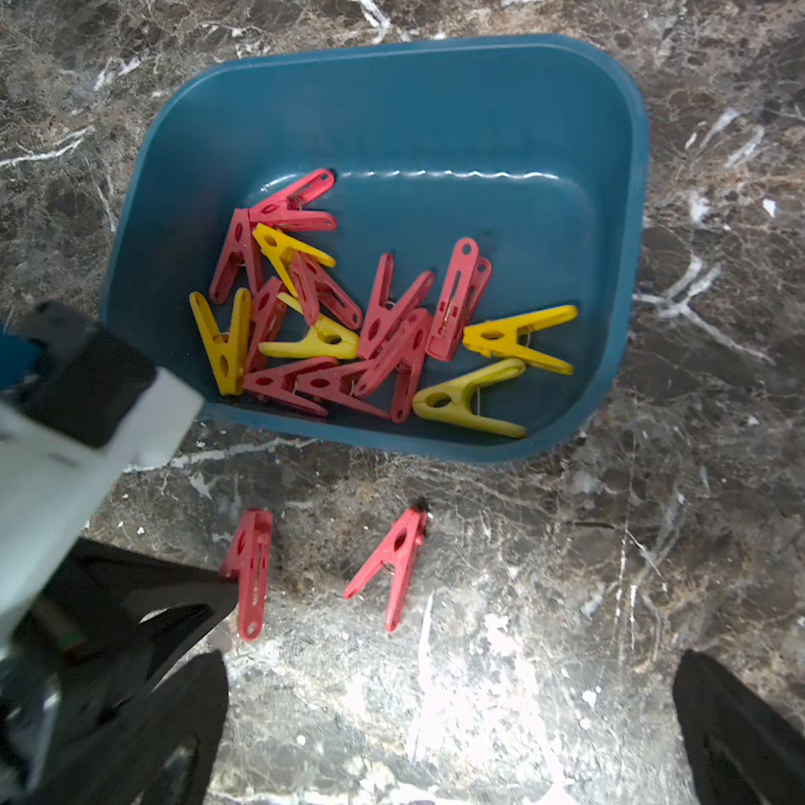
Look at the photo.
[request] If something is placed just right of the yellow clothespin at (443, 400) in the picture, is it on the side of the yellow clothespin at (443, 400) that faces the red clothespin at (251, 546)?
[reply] no
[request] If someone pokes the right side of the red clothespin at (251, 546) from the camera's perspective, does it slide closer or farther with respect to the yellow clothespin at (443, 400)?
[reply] farther
